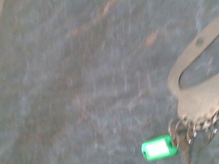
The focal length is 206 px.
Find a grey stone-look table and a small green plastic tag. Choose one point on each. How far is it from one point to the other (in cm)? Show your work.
Grey stone-look table: at (73, 52), depth ≈ 36.9 cm
Small green plastic tag: at (159, 148), depth ≈ 21.4 cm
Gap in the image plane ≈ 17.9 cm
Depth gap = 36.9 − 21.4 = 15.5 cm
Straight-line distance = √(gap in the image plane² + depth gap²) = √(17.9² + 15.5²) = 23.7 cm
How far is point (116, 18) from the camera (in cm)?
31.9
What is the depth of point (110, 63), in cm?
30.7
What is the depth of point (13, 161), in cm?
42.1
